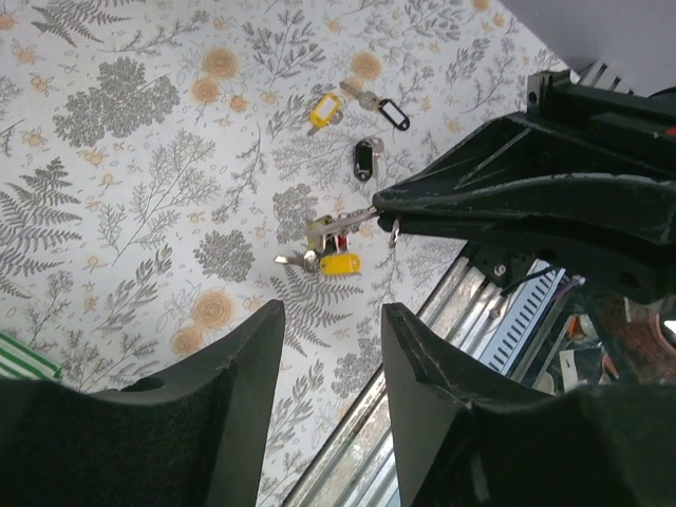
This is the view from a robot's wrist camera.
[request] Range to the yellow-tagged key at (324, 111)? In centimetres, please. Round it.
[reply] 49cm.
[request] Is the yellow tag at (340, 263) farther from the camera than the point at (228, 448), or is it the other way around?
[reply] The yellow tag at (340, 263).
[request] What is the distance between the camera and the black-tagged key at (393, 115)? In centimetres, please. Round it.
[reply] 52cm.
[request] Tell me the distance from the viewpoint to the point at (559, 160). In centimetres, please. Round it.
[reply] 17cm.
